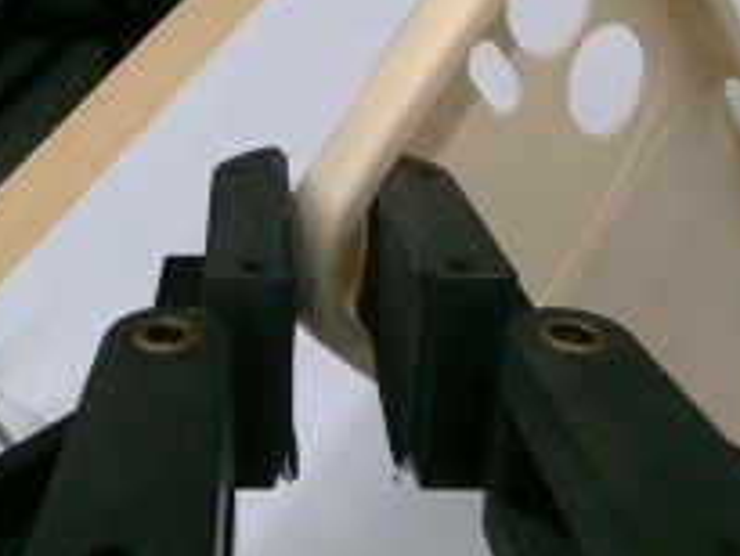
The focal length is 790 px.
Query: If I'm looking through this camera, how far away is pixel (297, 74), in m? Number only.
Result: 0.403
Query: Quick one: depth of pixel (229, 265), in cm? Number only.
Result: 8.4
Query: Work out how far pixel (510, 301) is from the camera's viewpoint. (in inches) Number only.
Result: 3.3
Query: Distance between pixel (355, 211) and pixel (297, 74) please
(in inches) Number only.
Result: 12.5
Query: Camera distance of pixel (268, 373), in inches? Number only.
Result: 3.3
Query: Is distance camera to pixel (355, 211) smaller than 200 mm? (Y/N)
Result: Y
